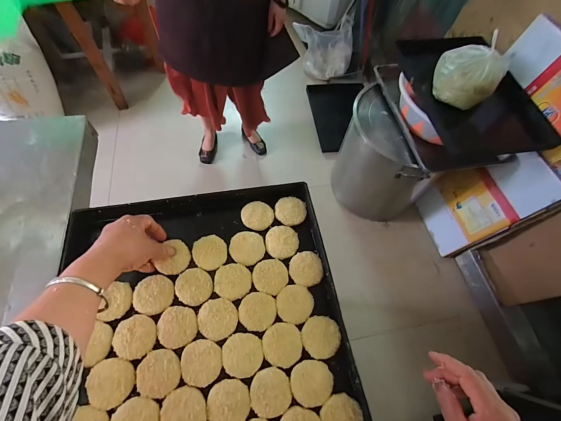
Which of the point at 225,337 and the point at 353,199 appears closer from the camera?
the point at 225,337

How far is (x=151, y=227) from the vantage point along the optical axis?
460 mm

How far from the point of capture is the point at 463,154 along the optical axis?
1.24 meters

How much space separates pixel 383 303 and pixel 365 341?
0.22 m

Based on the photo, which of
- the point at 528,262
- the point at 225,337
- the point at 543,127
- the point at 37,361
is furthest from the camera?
the point at 528,262

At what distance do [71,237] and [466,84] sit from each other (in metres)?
1.19

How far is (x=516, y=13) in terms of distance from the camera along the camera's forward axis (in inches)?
43.66

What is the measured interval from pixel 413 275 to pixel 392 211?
0.33 meters

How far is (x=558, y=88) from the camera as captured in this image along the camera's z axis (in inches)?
39.24

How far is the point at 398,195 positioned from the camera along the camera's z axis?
1.31m

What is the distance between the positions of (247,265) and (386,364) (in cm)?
125.5

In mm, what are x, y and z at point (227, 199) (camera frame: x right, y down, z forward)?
(-99, -20, 513)

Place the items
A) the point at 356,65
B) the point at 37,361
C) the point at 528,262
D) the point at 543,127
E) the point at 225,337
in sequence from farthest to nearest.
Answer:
the point at 356,65 → the point at 528,262 → the point at 543,127 → the point at 225,337 → the point at 37,361

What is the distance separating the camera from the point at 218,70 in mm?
1073

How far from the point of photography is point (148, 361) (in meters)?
0.39

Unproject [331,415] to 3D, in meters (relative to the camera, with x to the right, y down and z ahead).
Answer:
(0.069, 0.278, 0.377)

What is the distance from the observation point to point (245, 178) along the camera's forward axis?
1527 millimetres

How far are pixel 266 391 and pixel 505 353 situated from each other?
1.28 meters

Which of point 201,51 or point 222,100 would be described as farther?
point 222,100

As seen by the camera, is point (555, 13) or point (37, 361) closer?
point (37, 361)

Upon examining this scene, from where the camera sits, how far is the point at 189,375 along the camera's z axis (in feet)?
1.27

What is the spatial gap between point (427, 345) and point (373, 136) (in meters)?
1.00

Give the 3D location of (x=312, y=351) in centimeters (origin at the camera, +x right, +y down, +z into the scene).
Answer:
(4.8, 21.1, 41.5)
